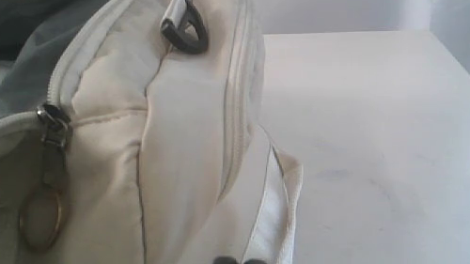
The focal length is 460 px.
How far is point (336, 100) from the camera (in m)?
0.539
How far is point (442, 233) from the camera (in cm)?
36.3
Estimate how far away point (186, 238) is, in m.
0.192
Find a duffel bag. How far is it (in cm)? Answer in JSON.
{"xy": [176, 152], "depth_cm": 18.6}
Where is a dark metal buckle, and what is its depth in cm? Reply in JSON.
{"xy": [187, 22], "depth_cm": 27.3}
